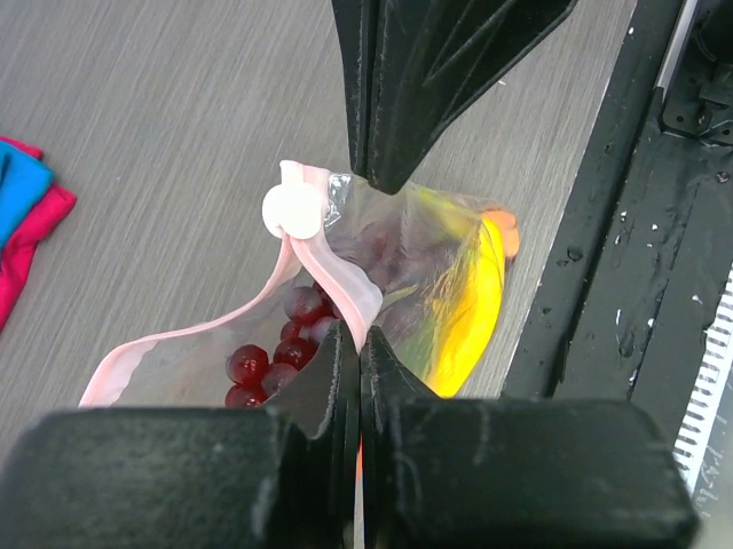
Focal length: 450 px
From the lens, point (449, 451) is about 1.3 inches away.
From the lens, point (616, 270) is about 15.8 inches away.
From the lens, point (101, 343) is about 17.4 inches away.
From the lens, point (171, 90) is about 18.9 inches away.
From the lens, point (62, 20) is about 20.1 inches away.
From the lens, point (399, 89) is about 4.6 inches away.
